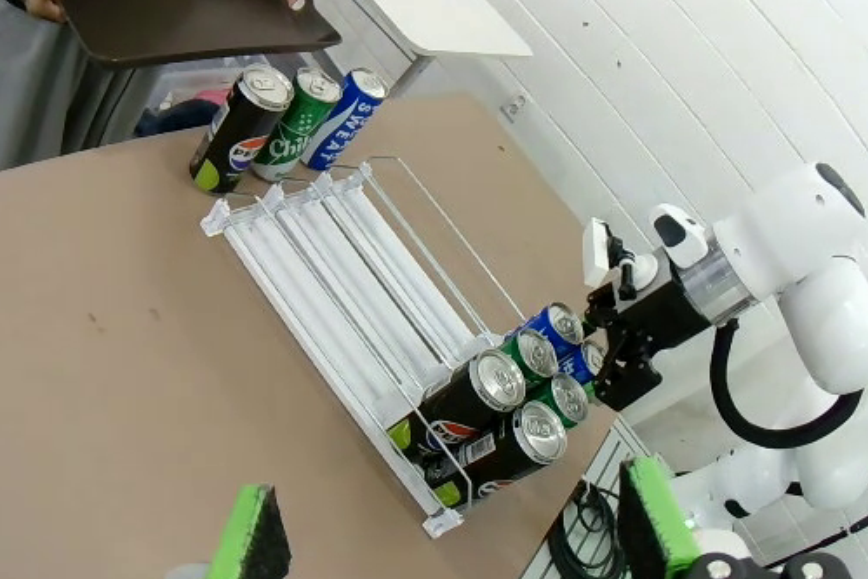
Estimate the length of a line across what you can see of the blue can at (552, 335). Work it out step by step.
True span ≈ 5.1 cm
Endpoints: (535, 315), (568, 354)
Span in pixels = √((568 − 535)² + (354 − 315)²) = 51 px
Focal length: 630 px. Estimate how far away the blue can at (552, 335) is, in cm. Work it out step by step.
Distance from the camera = focal length × true span ÷ span in pixels = 630 × 5.1 ÷ 51 = 63.0 cm
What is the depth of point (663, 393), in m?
2.21
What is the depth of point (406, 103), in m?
0.97
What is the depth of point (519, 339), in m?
0.58
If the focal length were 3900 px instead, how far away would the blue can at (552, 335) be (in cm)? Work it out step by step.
Distance from the camera = focal length × true span ÷ span in pixels = 3900 × 5.1 ÷ 51 = 390.0 cm
